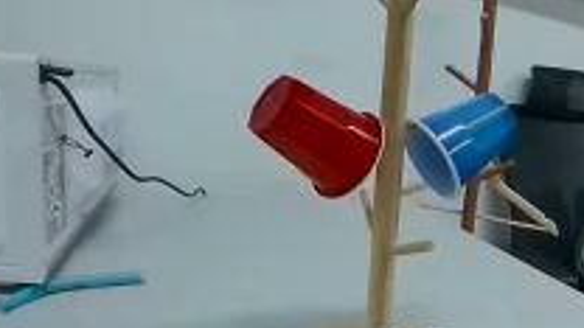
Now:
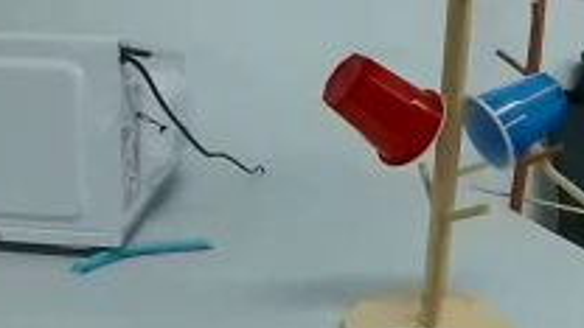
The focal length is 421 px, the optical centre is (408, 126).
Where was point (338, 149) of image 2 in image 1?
[274, 175]
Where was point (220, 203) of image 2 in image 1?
[154, 232]
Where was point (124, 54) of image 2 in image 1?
[45, 73]
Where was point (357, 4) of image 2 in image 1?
[297, 20]
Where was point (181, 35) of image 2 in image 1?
[115, 50]
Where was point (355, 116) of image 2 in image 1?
[283, 145]
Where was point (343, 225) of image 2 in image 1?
[286, 252]
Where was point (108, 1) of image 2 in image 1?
[47, 13]
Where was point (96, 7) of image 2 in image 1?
[35, 19]
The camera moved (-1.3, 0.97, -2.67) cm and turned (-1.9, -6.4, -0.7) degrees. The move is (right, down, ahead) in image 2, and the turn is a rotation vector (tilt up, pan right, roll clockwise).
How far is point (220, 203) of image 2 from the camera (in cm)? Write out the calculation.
Match in image 1: (154, 232)
Lens distortion: too large to triangulate
Depth by eye ≈ 69.1 cm
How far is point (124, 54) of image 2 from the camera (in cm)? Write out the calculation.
Match in image 1: (45, 73)
Lens distortion: too large to triangulate
Depth by eye ≈ 42.4 cm
